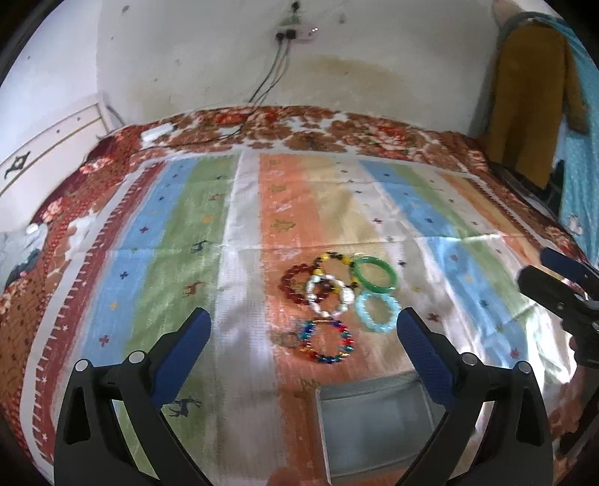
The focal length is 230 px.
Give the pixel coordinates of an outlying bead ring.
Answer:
(330, 342)

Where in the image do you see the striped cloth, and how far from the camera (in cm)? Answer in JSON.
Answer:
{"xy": [240, 239], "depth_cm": 37.6}

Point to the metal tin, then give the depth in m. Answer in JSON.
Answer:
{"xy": [374, 426], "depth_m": 0.181}

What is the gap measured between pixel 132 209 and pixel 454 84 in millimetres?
1502

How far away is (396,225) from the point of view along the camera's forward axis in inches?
17.64

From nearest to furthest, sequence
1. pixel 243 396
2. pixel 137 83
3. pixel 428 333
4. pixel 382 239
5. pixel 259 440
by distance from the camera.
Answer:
pixel 428 333, pixel 259 440, pixel 243 396, pixel 382 239, pixel 137 83

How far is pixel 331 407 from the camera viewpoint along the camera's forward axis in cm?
19.8

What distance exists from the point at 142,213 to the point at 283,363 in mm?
413

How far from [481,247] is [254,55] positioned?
1.062m

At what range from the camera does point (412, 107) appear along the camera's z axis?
927mm

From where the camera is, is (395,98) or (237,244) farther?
(395,98)

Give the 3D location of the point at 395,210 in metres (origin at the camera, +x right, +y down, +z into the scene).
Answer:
(0.210, -0.085, 0.494)

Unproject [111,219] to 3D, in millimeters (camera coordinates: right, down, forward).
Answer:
(-426, -62, 377)

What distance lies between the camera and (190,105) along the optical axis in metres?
0.810

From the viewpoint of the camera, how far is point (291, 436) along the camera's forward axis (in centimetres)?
17.1

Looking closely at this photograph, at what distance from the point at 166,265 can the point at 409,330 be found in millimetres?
340

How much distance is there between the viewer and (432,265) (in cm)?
37.3

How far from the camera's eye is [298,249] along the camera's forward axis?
0.375 metres

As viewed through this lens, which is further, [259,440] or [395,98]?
[395,98]

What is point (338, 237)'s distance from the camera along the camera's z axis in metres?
0.404
